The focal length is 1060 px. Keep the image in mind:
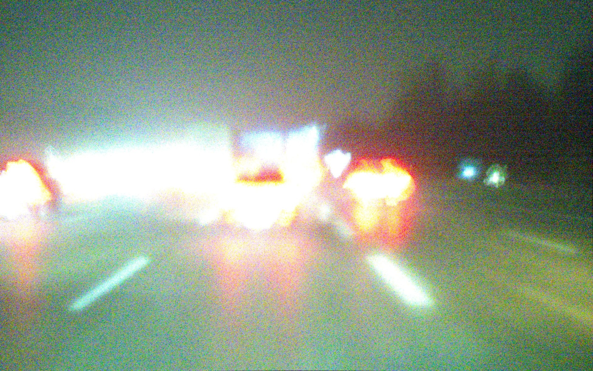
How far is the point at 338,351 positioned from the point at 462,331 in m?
1.57

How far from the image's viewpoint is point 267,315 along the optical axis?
10.8 m

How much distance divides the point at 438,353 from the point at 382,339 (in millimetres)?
836

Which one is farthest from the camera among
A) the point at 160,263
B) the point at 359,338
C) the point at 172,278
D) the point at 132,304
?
the point at 160,263

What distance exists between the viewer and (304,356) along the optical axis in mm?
8531

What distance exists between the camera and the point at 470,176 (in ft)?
240

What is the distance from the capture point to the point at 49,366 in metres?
8.01

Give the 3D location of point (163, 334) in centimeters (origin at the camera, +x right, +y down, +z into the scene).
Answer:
(-117, 135, 942)

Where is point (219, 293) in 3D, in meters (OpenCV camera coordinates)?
(-0.89, 1.31, 12.47)

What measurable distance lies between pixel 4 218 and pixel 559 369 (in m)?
22.1

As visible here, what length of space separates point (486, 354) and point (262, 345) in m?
1.86

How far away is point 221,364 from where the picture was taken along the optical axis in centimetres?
820

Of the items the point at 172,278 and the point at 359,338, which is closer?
the point at 359,338

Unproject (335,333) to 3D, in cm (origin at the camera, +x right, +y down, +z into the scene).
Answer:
(39, 142, 998)

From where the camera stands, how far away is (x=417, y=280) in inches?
538

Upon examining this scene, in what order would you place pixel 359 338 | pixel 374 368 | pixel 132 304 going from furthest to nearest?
pixel 132 304 → pixel 359 338 → pixel 374 368

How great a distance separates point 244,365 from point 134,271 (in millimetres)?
7053

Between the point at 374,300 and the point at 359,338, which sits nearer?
the point at 359,338

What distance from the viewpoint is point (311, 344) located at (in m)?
8.97

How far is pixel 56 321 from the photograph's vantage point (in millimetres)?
10265

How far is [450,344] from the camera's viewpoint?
29.6 ft

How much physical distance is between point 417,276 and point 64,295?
191 inches
